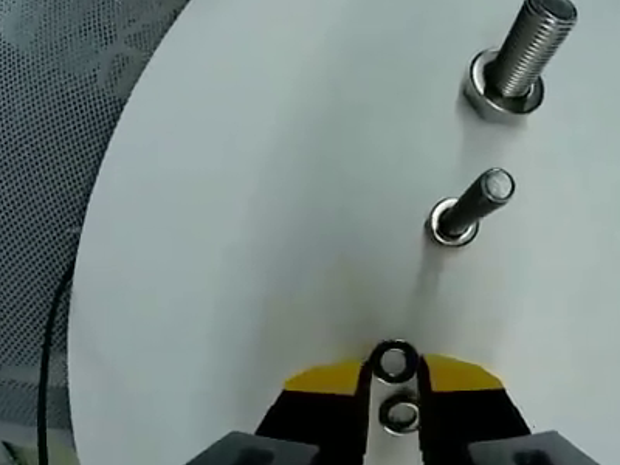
Distance of the point at 230,265 from the lens? Answer in inches. -> 5.6 inches
Give the 3D distance separating the point at 313,237 and the point at 292,161. Answer in inches. -> 1.4 inches
How far does the point at 230,265 sit from the point at 397,327? Answer in inches. -> 3.0 inches
distance camera the point at 292,161
Answer in inches. -> 5.7 inches
At what distance from the camera does the point at 313,237 appear? Answer in inches. -> 5.3 inches
